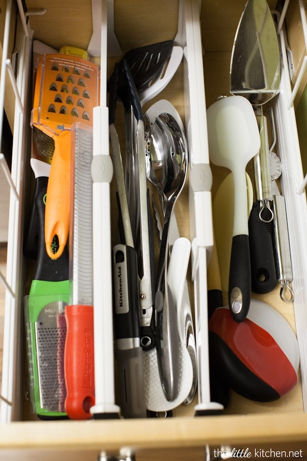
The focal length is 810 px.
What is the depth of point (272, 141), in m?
0.966
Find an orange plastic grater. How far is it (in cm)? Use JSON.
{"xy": [56, 122], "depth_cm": 90.3}
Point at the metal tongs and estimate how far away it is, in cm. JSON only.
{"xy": [140, 186], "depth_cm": 89.0}
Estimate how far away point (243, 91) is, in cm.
95.0
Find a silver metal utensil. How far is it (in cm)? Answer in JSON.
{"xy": [169, 189], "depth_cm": 91.7}
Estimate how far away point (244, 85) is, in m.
0.949
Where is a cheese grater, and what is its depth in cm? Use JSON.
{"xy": [81, 283], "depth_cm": 82.8}
